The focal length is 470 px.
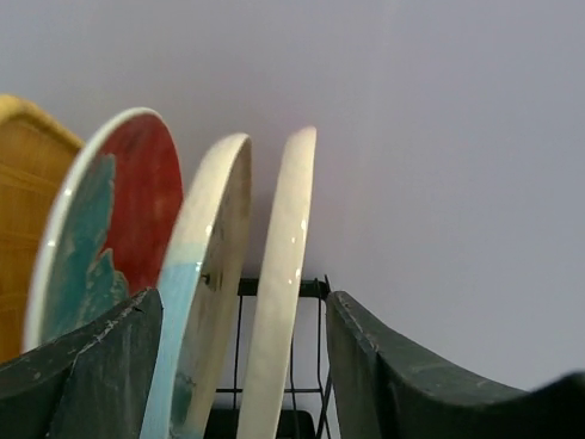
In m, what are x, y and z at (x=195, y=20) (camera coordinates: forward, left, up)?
(0.295, 0.061, 0.124)

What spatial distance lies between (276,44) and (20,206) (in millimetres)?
181

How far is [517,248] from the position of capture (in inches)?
15.28

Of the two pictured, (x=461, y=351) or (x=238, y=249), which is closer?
(x=238, y=249)

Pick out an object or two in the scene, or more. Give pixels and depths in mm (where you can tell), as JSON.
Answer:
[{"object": "plain cream plate", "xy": [285, 255], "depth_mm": 181}, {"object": "red-teal floral plate", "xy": [118, 208], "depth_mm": 265}, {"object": "cream-blue plate", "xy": [199, 304]}]

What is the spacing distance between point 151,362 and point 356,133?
0.802 ft

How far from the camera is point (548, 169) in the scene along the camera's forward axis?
353 millimetres

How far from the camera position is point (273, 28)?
299mm

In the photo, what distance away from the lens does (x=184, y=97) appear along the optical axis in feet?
1.042

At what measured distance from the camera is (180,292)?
173 mm

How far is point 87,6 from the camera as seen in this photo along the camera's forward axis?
0.937 ft

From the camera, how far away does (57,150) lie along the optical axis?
26.5cm

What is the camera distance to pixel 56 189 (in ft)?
0.903

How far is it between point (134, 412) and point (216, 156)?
126 mm

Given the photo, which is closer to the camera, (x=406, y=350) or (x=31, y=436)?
(x=31, y=436)

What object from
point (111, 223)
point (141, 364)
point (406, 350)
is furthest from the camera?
point (111, 223)

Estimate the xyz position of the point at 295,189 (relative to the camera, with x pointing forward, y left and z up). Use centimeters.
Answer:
(19.6, -0.1, 1.2)

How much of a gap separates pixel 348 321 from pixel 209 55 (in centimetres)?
24.3
